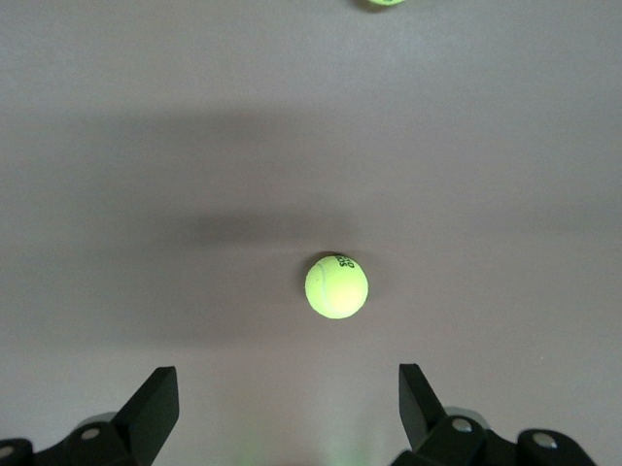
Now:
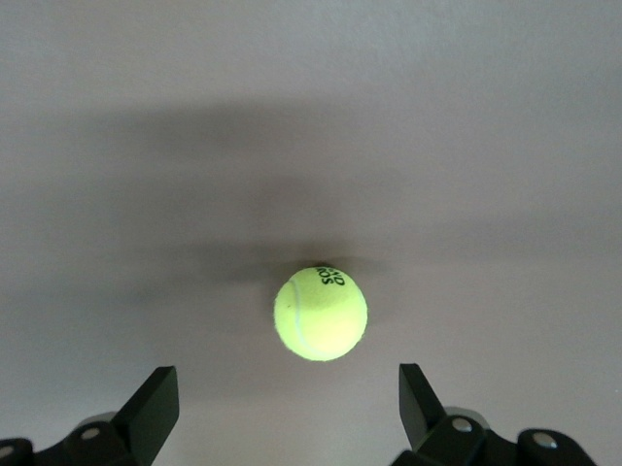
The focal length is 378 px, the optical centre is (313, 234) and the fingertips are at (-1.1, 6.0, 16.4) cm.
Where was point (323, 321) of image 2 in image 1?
[340, 289]
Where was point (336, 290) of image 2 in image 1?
[348, 271]
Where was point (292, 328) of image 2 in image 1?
[318, 295]
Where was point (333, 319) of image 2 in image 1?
[347, 289]
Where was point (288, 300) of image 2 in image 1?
[317, 275]
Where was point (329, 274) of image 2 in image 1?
[344, 260]
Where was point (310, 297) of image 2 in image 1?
[332, 274]
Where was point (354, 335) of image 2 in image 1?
[358, 302]
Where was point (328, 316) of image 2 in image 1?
[343, 287]
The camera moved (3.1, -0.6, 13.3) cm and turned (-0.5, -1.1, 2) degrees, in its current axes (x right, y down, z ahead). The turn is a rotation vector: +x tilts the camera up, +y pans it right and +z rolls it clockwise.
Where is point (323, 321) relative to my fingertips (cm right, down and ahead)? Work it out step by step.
Match in image 1: (340, 289)
Lens distortion: small
With the camera's turn undone = (340, 289) rotated by (0.5, 1.1, -2) degrees = (349, 285)
Disparity in y = 285 − 321 = -36 px
Pixels from centre = 285 − 234 = 51 px
Depth = (focal length × move down − pixels from centre × move ahead) / disparity = (378 × (-0.6) − 51 × 13.3) / (-36) = (-226.8 − 678.3) / (-36) = -905.1 / (-36) = 25.1 cm
Right of the camera = (x − centre x) × depth / focal length = (323 − 313) × 25.1 / 378 = 0.7 cm
Down from the camera = (y − centre y) × depth / focal length = (321 − 234) × 25.1 / 378 = 5.8 cm
From the fingertips = (right, down, depth) − fingertips = (0.7, 5.8, 25.1) − (-1.1, 6.0, 16.4) = (1.8, -0.2, 8.7) cm
Would closing now pinch that exact spot? no
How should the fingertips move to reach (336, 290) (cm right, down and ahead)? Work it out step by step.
Match in image 1: (348, 271)
Lens distortion: small
With the camera's turn undone = (348, 271) rotated by (0.5, 1.1, -2) degrees = (357, 266)
Disparity in y = 266 − 290 = -24 px
Pixels from centre = 266 − 234 = 32 px
Depth = (focal length × move down − pixels from centre × move ahead) / disparity = (378 × (-0.6) − 32 × 13.3) / (-24) = (-226.8 − 425.6) / (-24) = -652.4 / (-24) = 27.2 cm
Right of the camera = (x − centre x) × depth / focal length = (336 − 313) × 27.2 / 378 = 1.7 cm
Down from the camera = (y − centre y) × depth / focal length = (290 − 234) × 27.2 / 378 = 4.0 cm
From the fingertips = (right, down, depth) − fingertips = (1.7, 4.0, 27.2) − (-1.1, 6.0, 16.4) = (2.8, -2.0, 10.8) cm
Would closing now pinch that exact spot? no
